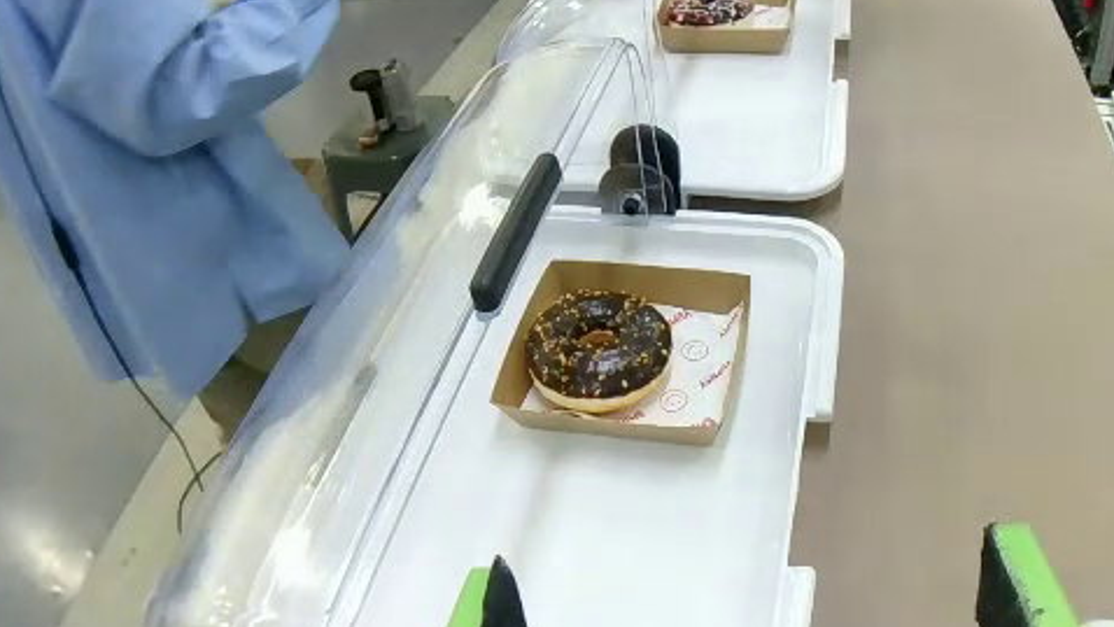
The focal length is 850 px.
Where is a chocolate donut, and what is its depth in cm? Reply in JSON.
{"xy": [600, 341], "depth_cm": 54.6}
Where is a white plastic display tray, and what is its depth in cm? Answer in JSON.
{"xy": [756, 120], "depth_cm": 77.4}
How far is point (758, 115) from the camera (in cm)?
78.2
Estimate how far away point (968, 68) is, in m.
0.89
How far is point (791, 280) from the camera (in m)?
0.62
